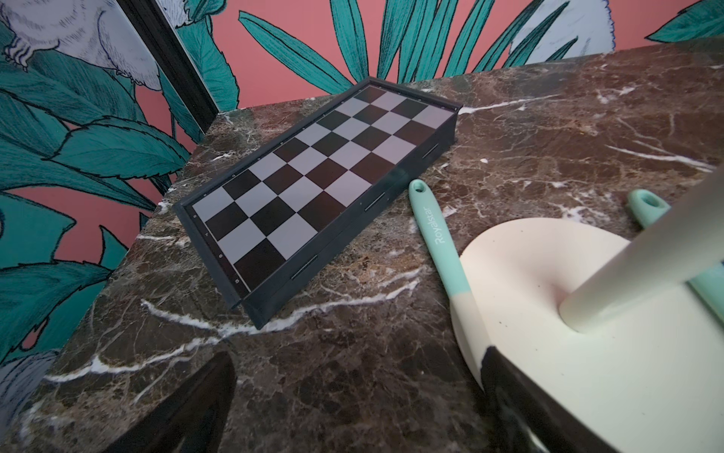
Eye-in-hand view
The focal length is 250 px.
Which is closest to the camera between the folded chessboard case at (313, 184) and point (362, 53)?

The folded chessboard case at (313, 184).

What's the camera's distance to the cream skimmer at (438, 232)?

18.9 centimetres.

Identify whichever of point (648, 414) and point (366, 37) lies farther from the camera.

Point (366, 37).

Can you estimate how far point (366, 37) is from the folded chessboard case at (313, 184)?

26.0 centimetres.

Depth reading at point (74, 238)?

24.9 centimetres.

Camera distance of point (475, 273)?

17.4 centimetres.

Need depth of point (498, 380) from the camera.

8.5 centimetres.

Work out how far point (418, 192) is from the camera's viewpoint.

21.9 centimetres.

